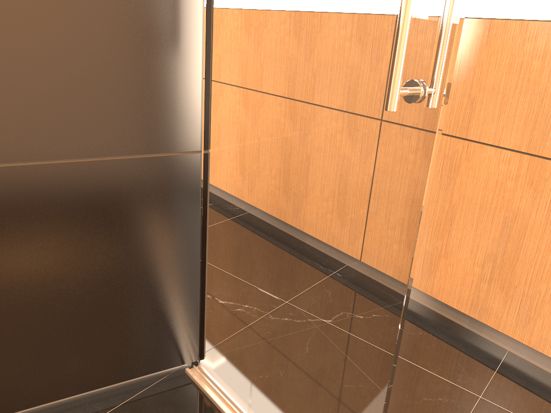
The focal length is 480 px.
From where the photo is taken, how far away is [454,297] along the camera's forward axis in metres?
2.37

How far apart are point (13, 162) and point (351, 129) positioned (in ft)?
3.18

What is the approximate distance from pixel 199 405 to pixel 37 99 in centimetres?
121

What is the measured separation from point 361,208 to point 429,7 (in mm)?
452

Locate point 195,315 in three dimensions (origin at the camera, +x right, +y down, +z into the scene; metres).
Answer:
(-0.31, 0.43, 1.87)

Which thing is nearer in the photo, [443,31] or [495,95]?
[443,31]

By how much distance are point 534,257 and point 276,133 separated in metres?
1.38

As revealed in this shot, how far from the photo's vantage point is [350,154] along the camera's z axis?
112cm

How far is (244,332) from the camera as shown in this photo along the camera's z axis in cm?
163

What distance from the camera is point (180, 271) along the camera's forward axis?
1.77m

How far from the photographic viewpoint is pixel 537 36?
6.15 feet

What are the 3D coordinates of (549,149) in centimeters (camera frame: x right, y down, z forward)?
(110, -23, 191)

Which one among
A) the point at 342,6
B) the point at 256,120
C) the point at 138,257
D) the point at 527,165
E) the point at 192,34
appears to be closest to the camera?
the point at 342,6

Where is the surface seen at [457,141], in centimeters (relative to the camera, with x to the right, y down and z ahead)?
(84, -30, 221)

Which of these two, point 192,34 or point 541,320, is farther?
point 541,320

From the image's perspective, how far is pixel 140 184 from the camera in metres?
1.58

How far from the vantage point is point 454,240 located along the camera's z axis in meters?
2.31

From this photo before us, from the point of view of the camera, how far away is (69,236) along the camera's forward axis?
1521 millimetres

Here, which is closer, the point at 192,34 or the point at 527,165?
the point at 192,34

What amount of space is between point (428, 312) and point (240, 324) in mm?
1288

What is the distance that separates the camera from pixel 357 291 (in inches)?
46.7

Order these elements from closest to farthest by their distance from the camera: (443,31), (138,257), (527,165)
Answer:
(443,31) → (138,257) → (527,165)

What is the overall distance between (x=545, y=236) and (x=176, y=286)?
4.97 feet
